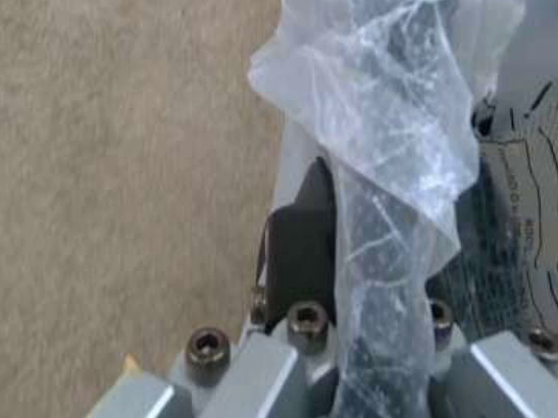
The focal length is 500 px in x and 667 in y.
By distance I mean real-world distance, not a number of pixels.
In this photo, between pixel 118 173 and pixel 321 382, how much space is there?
1.104ft

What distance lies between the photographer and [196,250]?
1.292 feet

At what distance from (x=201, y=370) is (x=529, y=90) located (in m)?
0.232

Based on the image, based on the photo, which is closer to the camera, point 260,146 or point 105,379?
point 105,379

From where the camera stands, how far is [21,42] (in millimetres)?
421

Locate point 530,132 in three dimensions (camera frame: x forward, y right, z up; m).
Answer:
(0.274, 0.140, 0.032)

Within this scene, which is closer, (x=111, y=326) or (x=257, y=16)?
(x=111, y=326)

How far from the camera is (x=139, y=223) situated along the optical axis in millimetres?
394

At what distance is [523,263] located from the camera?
0.965ft

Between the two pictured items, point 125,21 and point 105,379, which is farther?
point 125,21

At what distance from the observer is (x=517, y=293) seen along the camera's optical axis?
0.953 feet

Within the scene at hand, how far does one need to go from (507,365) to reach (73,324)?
0.347 m

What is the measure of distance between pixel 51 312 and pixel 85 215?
0.060m

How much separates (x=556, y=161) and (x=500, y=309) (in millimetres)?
69

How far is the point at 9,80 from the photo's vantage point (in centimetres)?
41.2

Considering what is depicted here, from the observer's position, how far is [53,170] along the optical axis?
15.64 inches

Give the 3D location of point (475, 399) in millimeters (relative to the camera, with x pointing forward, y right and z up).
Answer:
(89, 35, -26)

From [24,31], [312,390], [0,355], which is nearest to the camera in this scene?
[312,390]

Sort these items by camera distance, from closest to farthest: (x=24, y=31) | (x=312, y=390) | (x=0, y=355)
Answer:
1. (x=312, y=390)
2. (x=0, y=355)
3. (x=24, y=31)

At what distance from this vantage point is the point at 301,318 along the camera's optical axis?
106 millimetres

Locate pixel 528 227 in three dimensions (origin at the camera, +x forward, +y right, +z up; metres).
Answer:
(0.291, 0.147, -0.008)

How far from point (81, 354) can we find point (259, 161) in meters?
0.176

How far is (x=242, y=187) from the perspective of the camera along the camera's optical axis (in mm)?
410
